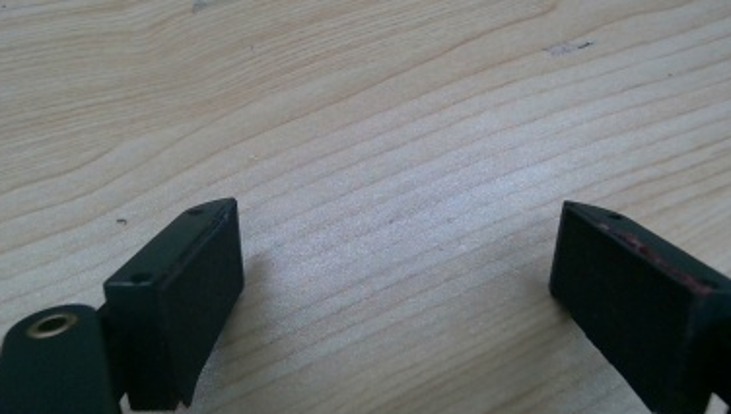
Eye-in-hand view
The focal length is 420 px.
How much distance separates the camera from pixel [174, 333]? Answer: Estimated at 0.061 m.
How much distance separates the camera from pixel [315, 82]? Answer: Estimated at 0.138 m.
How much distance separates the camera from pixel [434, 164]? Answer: Estimated at 0.125 m.
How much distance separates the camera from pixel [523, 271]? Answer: Estimated at 0.111 m.
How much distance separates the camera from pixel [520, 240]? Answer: Estimated at 0.115 m.
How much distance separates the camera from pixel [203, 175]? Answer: Estimated at 0.121 m.
